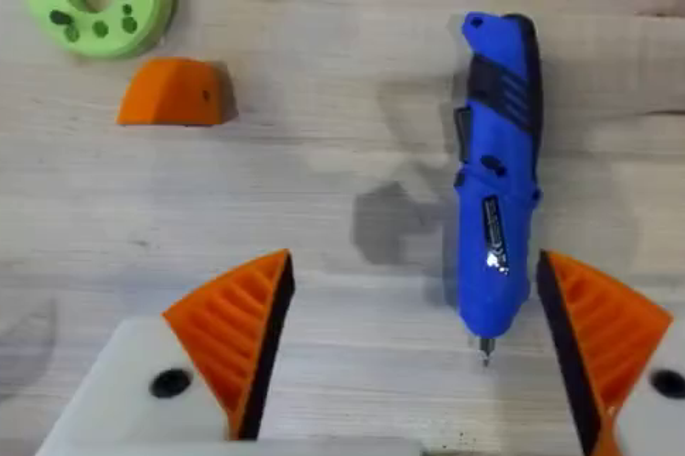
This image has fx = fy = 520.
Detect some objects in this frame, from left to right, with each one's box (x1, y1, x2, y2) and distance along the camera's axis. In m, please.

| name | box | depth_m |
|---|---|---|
| green plastic ring | [28, 0, 175, 58] | 0.323 |
| orange plastic part | [117, 58, 223, 126] | 0.277 |
| blue electric screwdriver | [455, 13, 542, 366] | 0.310 |

